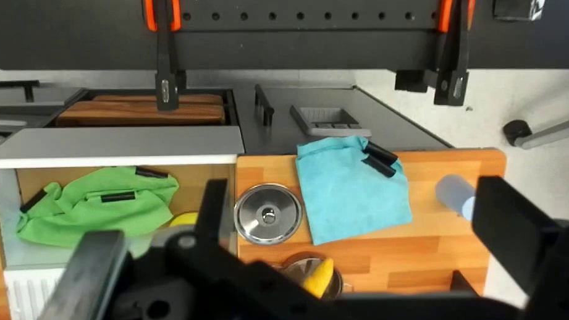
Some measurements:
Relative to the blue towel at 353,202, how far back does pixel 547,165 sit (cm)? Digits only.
72.1

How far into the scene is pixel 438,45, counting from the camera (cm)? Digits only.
45.4

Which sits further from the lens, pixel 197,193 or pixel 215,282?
pixel 197,193

